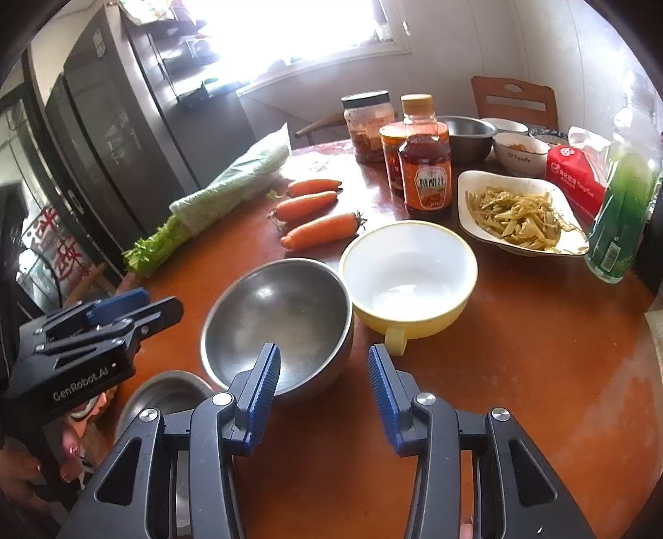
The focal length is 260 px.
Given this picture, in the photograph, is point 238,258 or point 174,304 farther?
point 238,258

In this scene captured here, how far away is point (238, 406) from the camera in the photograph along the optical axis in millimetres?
76

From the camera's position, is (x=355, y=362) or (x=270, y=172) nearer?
(x=355, y=362)

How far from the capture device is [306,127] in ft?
3.90

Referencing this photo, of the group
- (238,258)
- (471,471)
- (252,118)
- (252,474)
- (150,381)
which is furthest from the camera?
(252,118)

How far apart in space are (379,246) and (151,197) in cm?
111.7

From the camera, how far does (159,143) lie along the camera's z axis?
0.68 metres

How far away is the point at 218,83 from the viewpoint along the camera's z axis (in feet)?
2.38

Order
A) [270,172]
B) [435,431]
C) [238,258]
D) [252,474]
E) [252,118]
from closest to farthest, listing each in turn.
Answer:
[435,431] < [252,474] < [238,258] < [270,172] < [252,118]

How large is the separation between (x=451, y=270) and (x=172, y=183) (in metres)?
1.02

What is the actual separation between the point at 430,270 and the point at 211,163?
1.08 m

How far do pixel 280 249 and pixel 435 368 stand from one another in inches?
9.59

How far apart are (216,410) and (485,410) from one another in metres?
0.18

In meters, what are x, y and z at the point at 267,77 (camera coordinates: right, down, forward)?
(-0.311, -1.073, 0.989)

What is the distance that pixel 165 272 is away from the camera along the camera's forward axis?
39.8 centimetres

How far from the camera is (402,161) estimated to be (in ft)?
0.85

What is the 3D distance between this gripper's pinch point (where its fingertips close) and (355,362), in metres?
0.08

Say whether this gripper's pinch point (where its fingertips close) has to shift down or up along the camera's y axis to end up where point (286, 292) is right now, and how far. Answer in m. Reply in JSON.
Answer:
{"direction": "up", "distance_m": 0.029}

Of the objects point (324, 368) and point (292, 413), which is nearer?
point (324, 368)

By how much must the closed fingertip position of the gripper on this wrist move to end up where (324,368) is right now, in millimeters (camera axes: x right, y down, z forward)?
(-2, 12, 10)

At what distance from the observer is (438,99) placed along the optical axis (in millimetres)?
918

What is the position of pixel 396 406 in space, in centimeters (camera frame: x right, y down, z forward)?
(2.3, 4.1, 7.7)

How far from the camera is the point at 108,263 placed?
1.31 metres

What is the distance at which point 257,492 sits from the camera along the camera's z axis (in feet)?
0.47

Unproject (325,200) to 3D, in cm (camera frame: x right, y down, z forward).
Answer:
(-0.2, -12.6, 37.6)

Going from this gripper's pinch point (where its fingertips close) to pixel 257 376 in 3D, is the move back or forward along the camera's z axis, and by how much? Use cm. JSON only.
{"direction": "back", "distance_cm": 3.6}

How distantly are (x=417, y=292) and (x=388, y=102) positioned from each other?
38.1cm
